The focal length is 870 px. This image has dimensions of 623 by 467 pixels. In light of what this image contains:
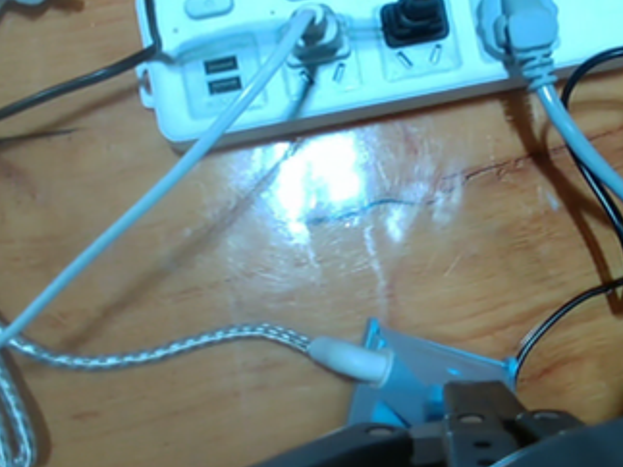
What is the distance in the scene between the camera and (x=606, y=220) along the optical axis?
391mm

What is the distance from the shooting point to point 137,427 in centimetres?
39.0

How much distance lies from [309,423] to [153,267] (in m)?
0.098

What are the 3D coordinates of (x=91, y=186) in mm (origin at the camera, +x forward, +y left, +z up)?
(397, 100, 22)

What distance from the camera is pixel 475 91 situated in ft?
1.248

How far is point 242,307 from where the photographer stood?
39.2 centimetres

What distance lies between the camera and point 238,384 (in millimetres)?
390

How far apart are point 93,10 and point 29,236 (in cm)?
10.7

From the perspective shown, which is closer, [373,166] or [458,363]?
[458,363]

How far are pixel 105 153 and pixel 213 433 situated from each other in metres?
0.135

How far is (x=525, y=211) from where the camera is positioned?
392 mm

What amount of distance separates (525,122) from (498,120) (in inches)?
0.48

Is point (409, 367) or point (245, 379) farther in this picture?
point (245, 379)

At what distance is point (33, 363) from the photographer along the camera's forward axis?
392 millimetres

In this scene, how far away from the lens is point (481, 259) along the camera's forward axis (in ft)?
1.282

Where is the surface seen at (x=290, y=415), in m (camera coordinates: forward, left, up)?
(0.389, 0.009, -0.080)

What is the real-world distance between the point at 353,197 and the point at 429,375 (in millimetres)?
99

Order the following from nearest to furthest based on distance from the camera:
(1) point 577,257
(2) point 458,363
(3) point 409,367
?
(3) point 409,367
(2) point 458,363
(1) point 577,257

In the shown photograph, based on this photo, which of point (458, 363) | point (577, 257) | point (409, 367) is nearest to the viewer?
point (409, 367)

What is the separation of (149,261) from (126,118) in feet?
0.217

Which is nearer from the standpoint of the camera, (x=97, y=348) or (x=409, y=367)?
(x=409, y=367)

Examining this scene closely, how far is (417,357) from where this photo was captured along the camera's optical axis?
0.350 meters

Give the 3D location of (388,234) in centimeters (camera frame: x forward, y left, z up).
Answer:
(39.3, -3.5, 0.0)
